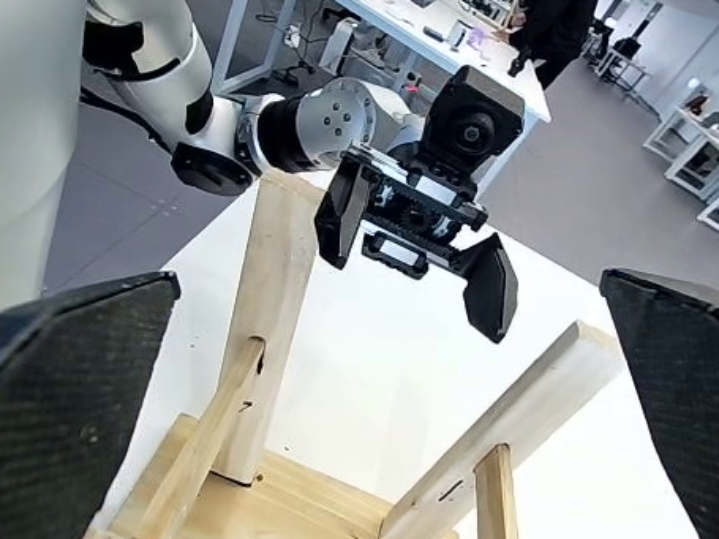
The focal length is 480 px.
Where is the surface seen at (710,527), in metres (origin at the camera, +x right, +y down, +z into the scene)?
(0.050, 0.037, 0.067)

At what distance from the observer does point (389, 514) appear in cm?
37.2

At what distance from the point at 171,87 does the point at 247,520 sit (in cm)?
32.2

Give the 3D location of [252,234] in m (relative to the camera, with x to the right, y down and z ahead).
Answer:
(-0.060, -0.020, 0.269)

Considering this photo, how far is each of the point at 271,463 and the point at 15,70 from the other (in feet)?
0.99

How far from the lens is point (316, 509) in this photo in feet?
1.20

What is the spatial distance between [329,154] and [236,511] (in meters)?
0.27

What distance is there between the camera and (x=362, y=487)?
41.6 centimetres

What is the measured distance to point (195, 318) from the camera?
476 millimetres

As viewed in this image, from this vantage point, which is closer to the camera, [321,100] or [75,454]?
[75,454]

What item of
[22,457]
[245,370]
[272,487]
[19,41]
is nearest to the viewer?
[22,457]

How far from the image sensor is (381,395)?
1.660 feet

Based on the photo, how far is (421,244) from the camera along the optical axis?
26.0 centimetres

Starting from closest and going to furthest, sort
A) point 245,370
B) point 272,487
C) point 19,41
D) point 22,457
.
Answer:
point 22,457
point 19,41
point 245,370
point 272,487

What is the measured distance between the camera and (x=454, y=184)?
0.822 feet

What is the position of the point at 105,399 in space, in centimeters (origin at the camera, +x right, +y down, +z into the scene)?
(-3.9, 2.0, 7.6)

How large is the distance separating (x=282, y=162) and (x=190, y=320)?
185 millimetres

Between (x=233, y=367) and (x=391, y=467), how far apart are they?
0.23 metres

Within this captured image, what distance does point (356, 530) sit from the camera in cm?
36.3

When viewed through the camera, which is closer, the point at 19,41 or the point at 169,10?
the point at 19,41

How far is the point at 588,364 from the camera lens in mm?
252

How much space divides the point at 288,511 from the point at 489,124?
0.30m

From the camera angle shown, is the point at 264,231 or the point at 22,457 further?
the point at 264,231
